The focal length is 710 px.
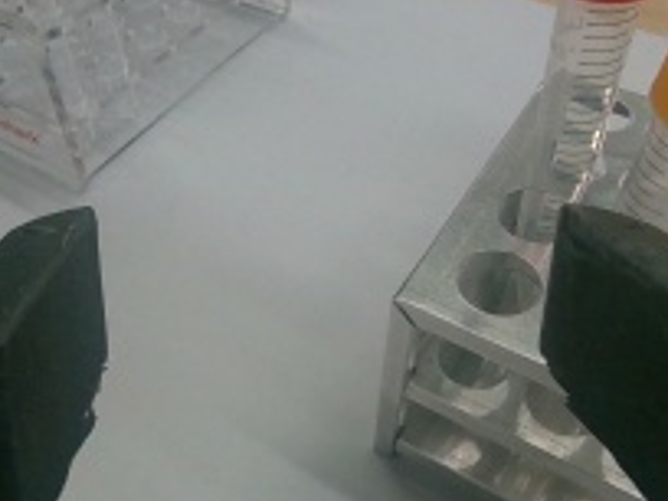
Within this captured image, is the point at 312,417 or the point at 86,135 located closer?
the point at 312,417

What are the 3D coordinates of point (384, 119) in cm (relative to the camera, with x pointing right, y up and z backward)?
(2.1, 5.7, -31.5)

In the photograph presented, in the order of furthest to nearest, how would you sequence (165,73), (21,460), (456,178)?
1. (165,73)
2. (456,178)
3. (21,460)

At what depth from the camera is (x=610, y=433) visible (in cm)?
9.2

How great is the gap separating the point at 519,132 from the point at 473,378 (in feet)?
0.22

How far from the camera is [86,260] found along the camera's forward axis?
0.294 ft

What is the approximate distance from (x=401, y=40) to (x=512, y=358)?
241 mm

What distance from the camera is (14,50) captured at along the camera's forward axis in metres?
0.24

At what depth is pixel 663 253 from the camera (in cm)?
8.9

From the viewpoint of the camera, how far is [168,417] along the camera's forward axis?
21.7cm

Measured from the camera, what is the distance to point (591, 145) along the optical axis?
17.6 cm

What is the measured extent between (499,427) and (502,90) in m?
0.20

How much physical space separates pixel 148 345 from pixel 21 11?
0.12m

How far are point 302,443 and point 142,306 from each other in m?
0.08

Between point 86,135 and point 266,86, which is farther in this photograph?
point 266,86

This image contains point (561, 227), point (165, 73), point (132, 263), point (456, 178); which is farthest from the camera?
point (165, 73)

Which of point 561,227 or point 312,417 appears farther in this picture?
point 312,417

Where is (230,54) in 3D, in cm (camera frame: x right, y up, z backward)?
(-5.0, 9.4, -33.9)

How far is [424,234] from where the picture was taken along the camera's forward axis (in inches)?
10.66

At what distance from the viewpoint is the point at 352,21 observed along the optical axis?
368mm

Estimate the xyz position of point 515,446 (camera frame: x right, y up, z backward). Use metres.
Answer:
(0.043, -0.047, -0.172)

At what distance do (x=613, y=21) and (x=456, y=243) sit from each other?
5.6cm

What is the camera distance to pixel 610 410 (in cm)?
9.2
